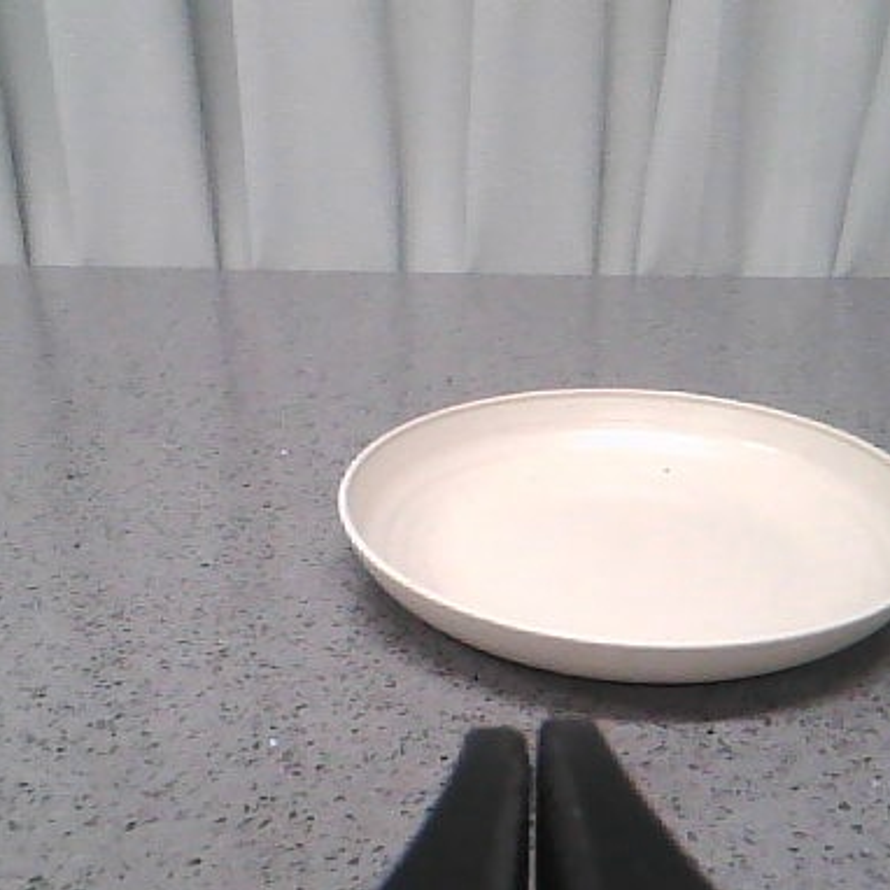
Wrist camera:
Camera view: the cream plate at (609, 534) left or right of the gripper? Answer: That's right.
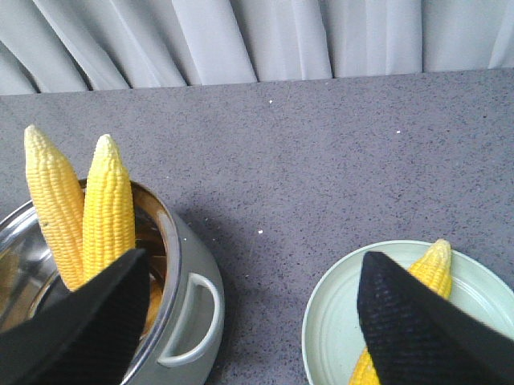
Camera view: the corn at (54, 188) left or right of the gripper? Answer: That's left.
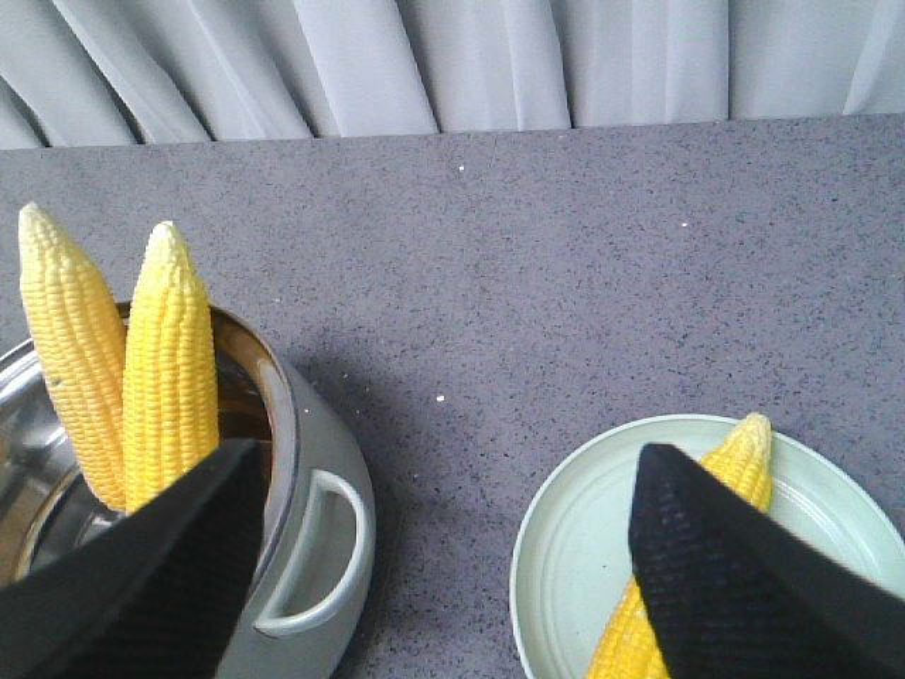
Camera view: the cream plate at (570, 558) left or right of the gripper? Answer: That's right.
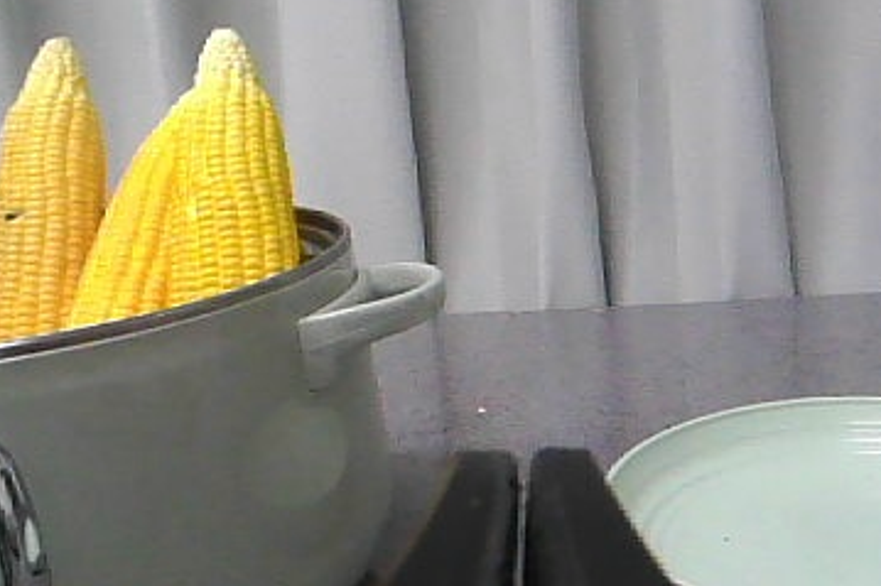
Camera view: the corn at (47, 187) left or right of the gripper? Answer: That's left.
